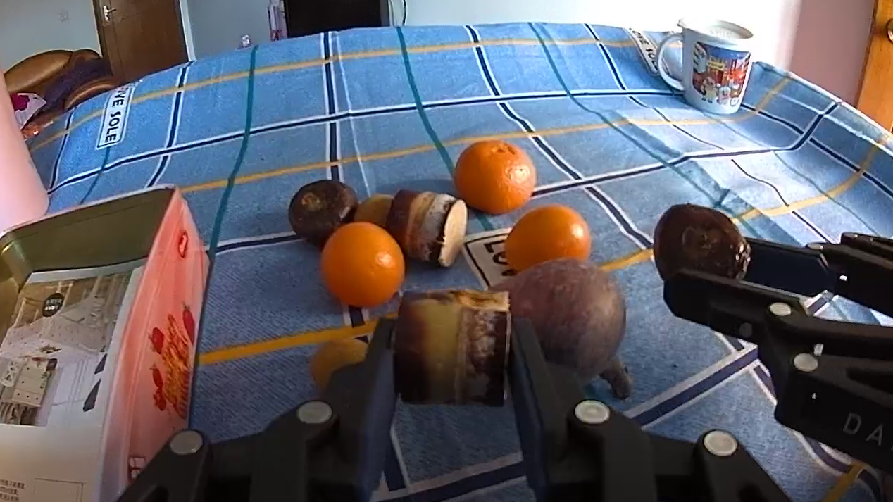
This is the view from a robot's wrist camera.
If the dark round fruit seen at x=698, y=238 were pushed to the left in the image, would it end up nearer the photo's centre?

Yes

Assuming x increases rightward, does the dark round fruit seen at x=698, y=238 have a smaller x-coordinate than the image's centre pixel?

No

